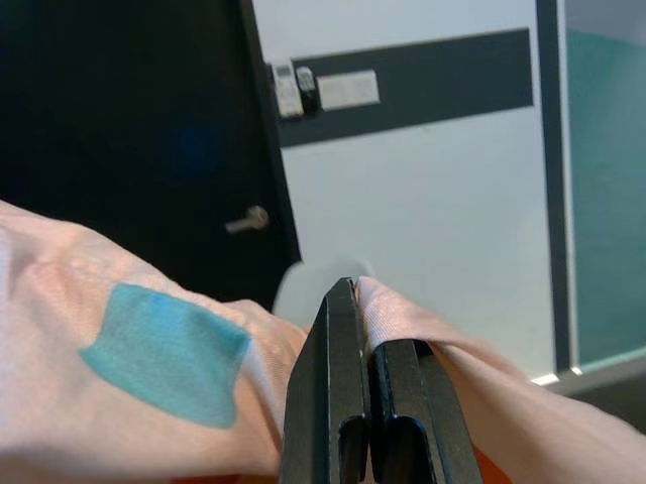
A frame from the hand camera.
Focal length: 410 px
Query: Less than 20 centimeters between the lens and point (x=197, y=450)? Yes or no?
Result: yes
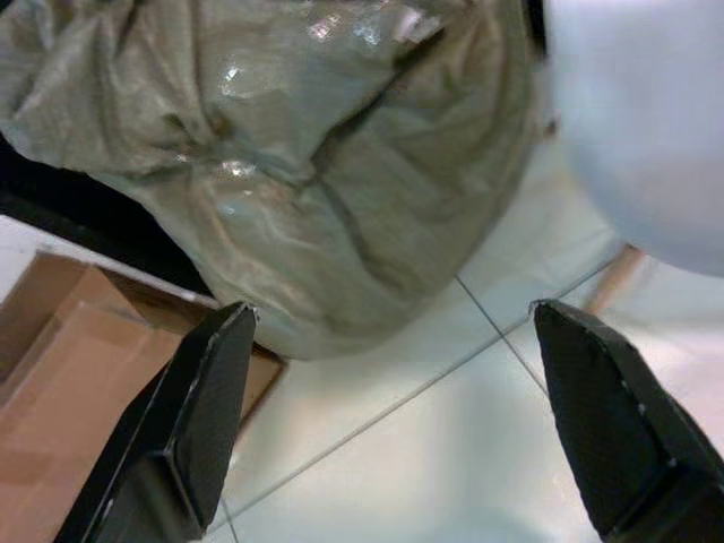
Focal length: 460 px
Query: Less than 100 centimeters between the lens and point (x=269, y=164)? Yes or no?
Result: yes
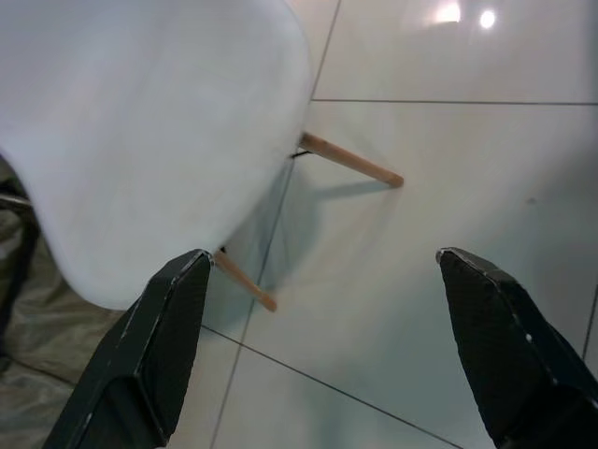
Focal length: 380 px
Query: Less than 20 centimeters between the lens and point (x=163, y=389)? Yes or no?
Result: yes
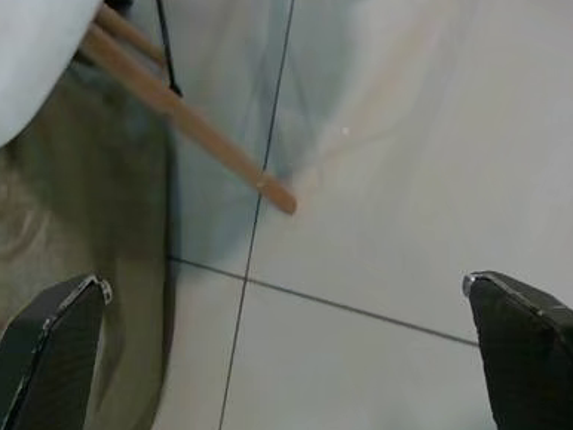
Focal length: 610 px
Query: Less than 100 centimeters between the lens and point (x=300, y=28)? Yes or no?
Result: yes
